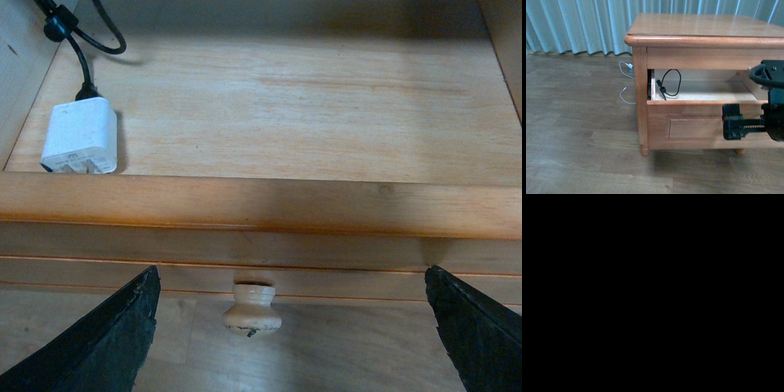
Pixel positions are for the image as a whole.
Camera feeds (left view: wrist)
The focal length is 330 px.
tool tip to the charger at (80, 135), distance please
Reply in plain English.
The separation between the fingertips and the charger at (80, 135) measures 149 millimeters.

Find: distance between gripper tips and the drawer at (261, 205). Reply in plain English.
The Euclidean distance from the gripper fingertips to the drawer at (261, 205) is 30 millimeters.

